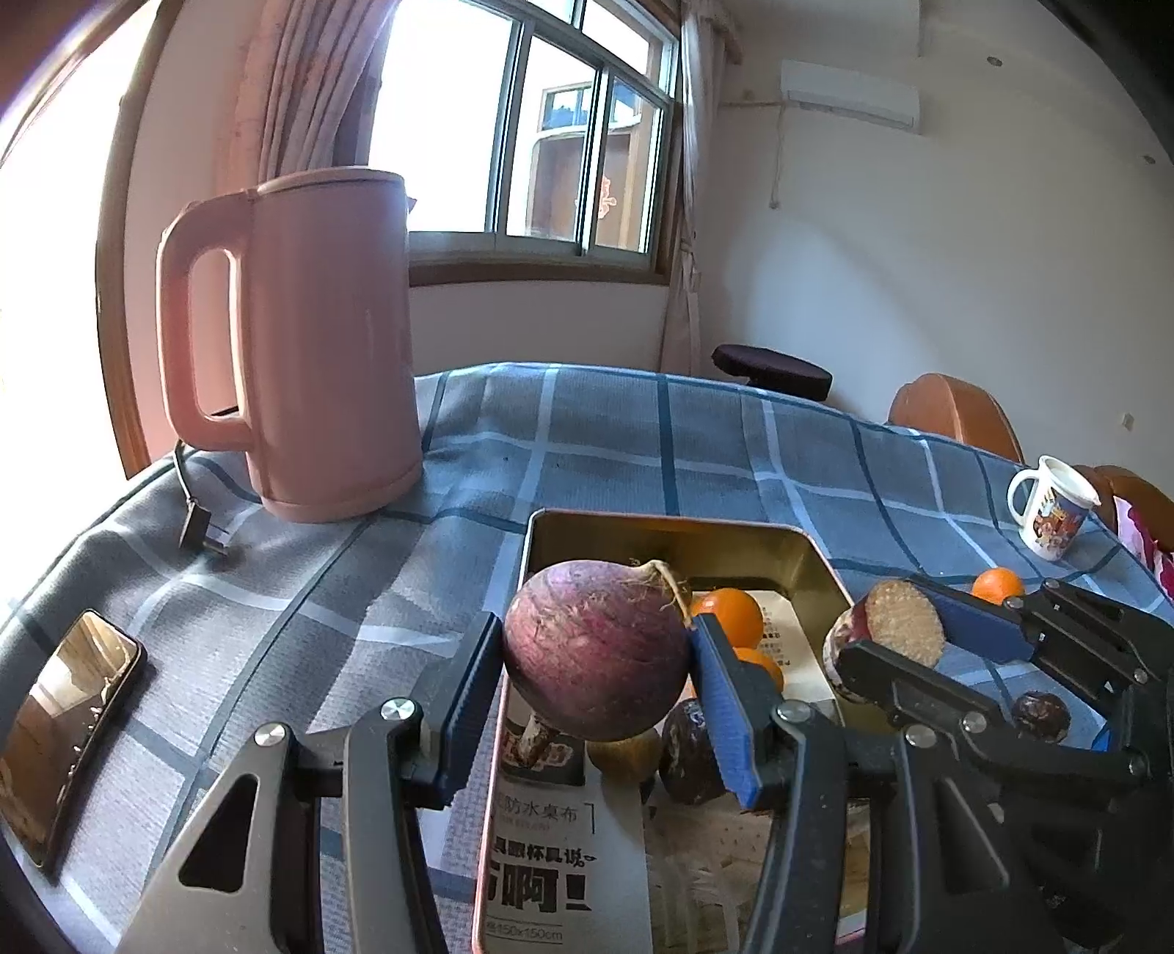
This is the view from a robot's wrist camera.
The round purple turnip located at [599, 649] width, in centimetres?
4.5cm
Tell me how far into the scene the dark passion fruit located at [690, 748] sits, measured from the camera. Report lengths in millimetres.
134mm
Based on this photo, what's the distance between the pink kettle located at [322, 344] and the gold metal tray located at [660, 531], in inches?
9.0in
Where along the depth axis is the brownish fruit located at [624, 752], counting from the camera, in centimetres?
13.7cm
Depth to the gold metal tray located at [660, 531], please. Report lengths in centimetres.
23.1cm
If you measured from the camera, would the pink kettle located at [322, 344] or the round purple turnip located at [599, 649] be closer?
the round purple turnip
